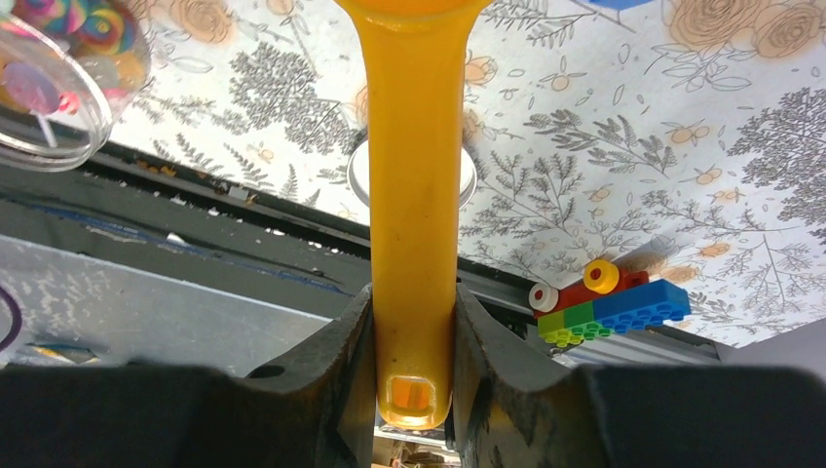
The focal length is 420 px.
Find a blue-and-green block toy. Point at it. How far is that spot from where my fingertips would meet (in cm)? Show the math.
Where the fingertips would meet: pixel (414, 290), depth: about 14.9 cm
Blue-and-green block toy: pixel (652, 302), depth: about 31.6 cm
Forward = object depth - fingertip depth = 31.6 - 14.9 = 16.7 cm
Right of the fingertips: about 17.8 cm
Down from the fingertips: about 3.0 cm
Distance = sqrt(forward^2 + right^2 + down^2) = sqrt(16.7^2 + 17.8^2 + 3.0^2) = 24.6 cm
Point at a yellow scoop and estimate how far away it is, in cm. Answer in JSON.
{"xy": [414, 31], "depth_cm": 8.7}
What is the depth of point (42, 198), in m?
0.323
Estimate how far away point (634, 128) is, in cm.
25.3
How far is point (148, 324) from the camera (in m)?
0.492
